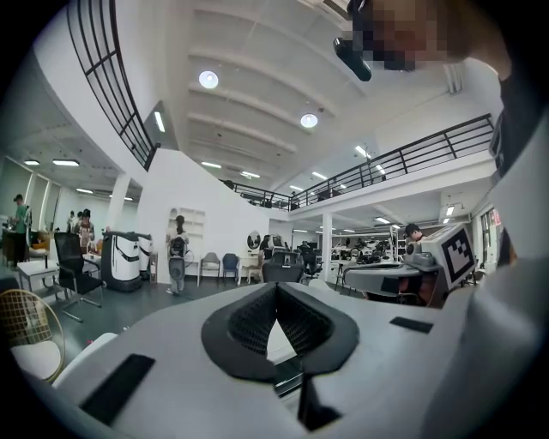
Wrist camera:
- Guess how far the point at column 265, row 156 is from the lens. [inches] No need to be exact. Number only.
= 223
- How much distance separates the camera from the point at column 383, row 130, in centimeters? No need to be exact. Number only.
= 311
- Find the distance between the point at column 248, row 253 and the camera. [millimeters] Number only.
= 3790
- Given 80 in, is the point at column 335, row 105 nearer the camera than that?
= No.
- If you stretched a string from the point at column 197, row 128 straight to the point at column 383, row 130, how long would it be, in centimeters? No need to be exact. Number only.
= 689
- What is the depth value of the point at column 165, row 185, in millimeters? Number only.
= 2745
